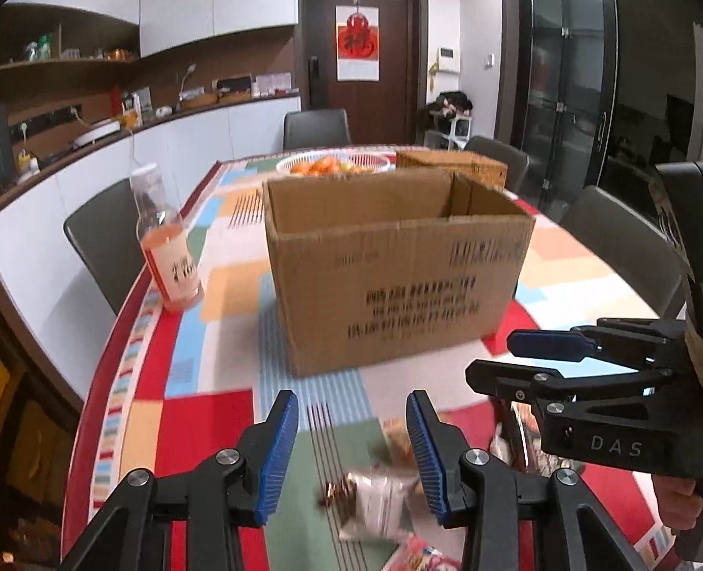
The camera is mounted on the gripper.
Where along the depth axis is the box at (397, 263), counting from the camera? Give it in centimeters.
about 23.4 centimeters
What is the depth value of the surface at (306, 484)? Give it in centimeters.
about 20.5 centimeters
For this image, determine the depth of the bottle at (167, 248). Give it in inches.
about 12.9 inches
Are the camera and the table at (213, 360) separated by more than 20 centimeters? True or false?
true
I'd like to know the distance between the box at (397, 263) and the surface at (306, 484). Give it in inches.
about 7.3 inches
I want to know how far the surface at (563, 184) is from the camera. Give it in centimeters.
about 144.0 centimeters
